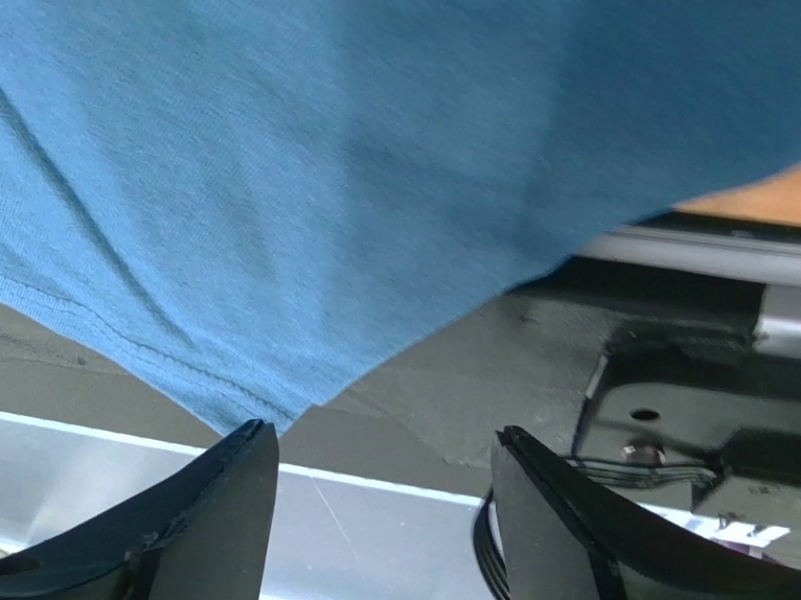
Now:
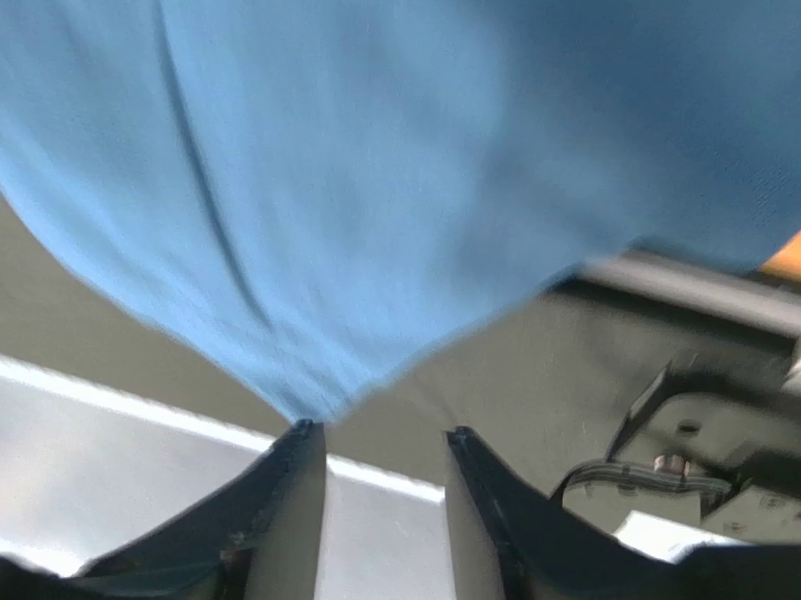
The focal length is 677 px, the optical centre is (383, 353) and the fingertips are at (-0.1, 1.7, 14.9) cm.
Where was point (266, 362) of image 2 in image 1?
[198, 386]
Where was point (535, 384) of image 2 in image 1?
[476, 380]
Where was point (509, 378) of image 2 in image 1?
[446, 378]
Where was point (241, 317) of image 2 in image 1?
[163, 342]
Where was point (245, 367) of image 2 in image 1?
[182, 393]
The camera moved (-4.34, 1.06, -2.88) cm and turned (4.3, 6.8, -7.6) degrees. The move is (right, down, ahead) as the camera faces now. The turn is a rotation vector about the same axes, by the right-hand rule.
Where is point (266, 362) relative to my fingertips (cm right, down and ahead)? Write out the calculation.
In image 1: (198, 386)
Lens distortion: small
With the camera's turn undone = (198, 386) rotated by (-4.3, -6.8, 7.6) degrees = (101, 408)
Disparity in x = 101 - 266 = -165 px
Pixels from centre = 101 - 383 = -282 px
Depth = (focal length * move right - pixels from centre * move ahead) / disparity = (677 * (-4.34) - (-282) * (-2.88)) / (-165) = (-2938.18 - 812.16) / (-165) = -3750.34 / (-165) = 22.7 cm
Right of the camera = (x - centre x) * depth / focal length = (266 - 383) * 22.7 / 677 = -3.9 cm
Down from the camera = (y - centre y) * depth / focal length = (362 - 353) * 22.7 / 677 = 0.3 cm
Offset = (right, down, depth) - fingertips = (-3.9, 0.3, 22.7) - (-0.1, 1.7, 14.9) = (-3.8, -1.4, 7.8) cm
Would closing now pinch that exact spot? no
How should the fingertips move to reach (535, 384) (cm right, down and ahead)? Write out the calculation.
In image 1: (476, 380)
Lens distortion: small
With the camera's turn undone = (476, 380) rotated by (-4.3, -6.8, 7.6) degrees = (388, 437)
Disparity in x = 388 - 535 = -147 px
Pixels from centre = 388 - 383 = 5 px
Depth = (focal length * move right - pixels from centre * move ahead) / disparity = (677 * (-4.34) - 5 * (-2.88)) / (-147) = (-2938.18 - (-14.4)) / (-147) = -2923.78 / (-147) = 19.9 cm
Right of the camera = (x - centre x) * depth / focal length = (535 - 383) * 19.9 / 677 = 4.5 cm
Down from the camera = (y - centre y) * depth / focal length = (384 - 353) * 19.9 / 677 = 0.9 cm
Offset = (right, down, depth) - fingertips = (4.5, 0.9, 19.9) - (-0.1, 1.7, 14.9) = (4.6, -0.8, 5.0) cm
Would closing now pinch that exact spot? no
